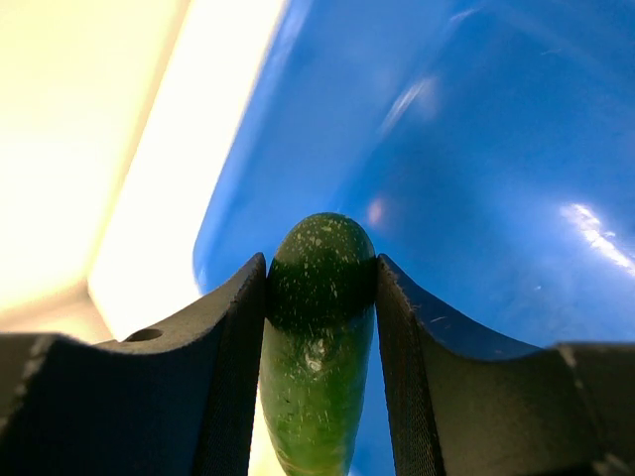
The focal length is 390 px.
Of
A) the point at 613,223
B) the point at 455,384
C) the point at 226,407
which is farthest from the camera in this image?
the point at 613,223

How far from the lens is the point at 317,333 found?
123mm

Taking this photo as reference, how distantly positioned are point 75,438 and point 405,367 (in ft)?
0.231

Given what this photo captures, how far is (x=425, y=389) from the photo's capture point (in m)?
0.075

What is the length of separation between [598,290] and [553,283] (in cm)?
2.6

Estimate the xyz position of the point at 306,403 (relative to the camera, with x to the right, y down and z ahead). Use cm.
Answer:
(-0.4, 5.6, 12.9)

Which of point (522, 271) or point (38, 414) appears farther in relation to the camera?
point (522, 271)

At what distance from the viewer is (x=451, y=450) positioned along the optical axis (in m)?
0.062

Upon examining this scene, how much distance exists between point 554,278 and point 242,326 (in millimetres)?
246

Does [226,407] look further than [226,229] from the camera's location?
No

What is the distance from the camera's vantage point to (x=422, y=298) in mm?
96

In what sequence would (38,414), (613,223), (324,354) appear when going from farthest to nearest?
(613,223) > (324,354) > (38,414)

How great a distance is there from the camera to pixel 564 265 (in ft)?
0.845

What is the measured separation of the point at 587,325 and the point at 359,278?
0.219m

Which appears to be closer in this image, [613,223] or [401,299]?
[401,299]

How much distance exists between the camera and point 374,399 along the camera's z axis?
0.953 ft

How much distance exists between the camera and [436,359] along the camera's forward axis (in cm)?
6.9

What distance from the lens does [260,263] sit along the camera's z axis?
0.131 m

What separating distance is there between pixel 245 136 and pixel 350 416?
0.635 feet

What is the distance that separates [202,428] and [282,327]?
0.056m

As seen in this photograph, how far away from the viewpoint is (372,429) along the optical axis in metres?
0.278

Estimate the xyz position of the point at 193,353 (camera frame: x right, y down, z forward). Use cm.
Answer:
(-2.2, 2.0, 6.8)

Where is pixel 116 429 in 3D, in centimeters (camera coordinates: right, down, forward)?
(-2.5, 2.4, 4.8)
